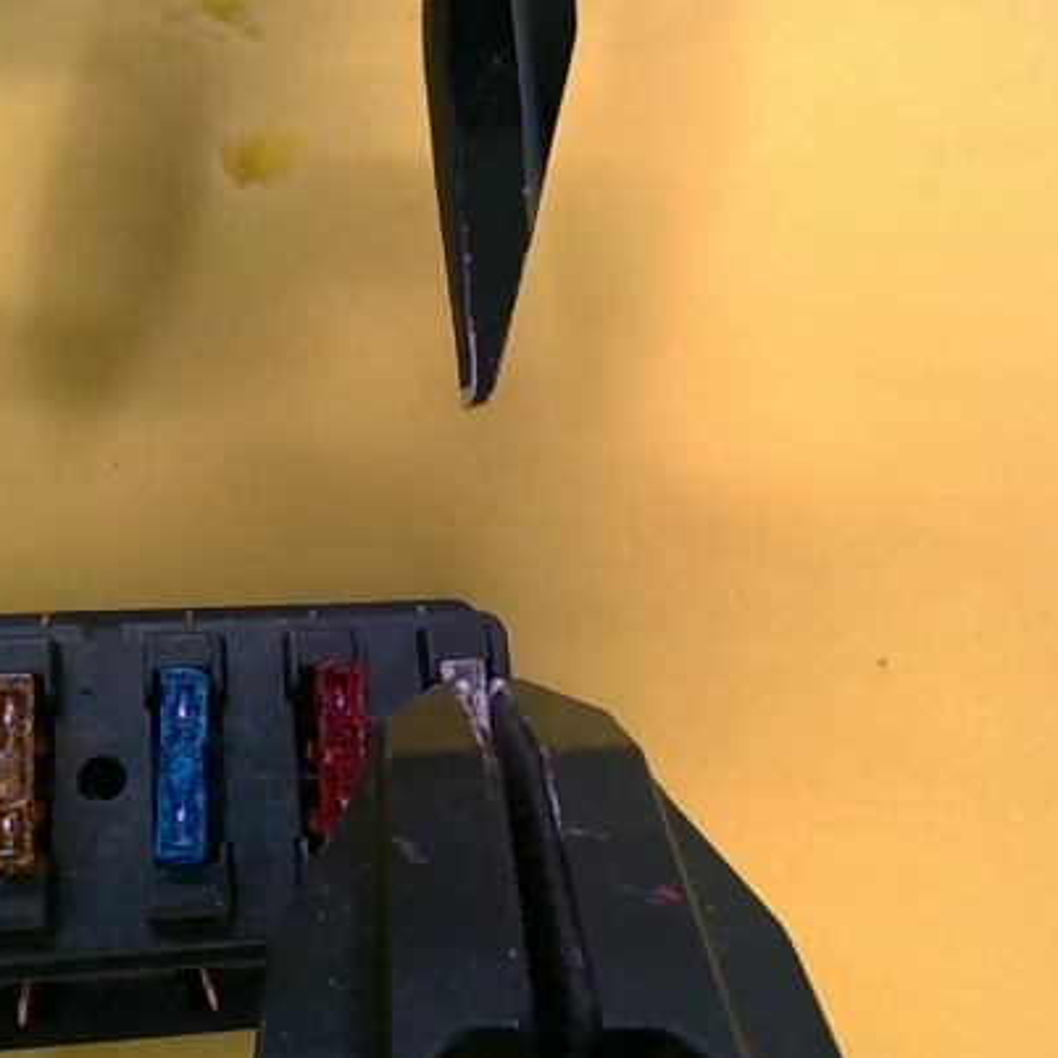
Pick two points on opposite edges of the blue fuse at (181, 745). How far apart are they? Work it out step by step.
Physical size ≈ 1.9 cm
Endpoints: (179, 867), (183, 670)
Apparent size = √((183 - 179)² + (867 - 670)²) = 197 px
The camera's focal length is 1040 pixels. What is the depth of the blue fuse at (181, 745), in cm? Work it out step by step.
Distance from the camera = focal length · physical size / apparent size = 1040 · 1.9 / 197 = 10.0 cm
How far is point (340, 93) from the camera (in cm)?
16.9
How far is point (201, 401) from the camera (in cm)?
14.8
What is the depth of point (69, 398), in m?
0.15
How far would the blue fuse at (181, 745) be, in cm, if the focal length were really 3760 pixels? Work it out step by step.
Distance from the camera = focal length · physical size / apparent size = 3760 · 1.9 / 197 = 36.3 cm
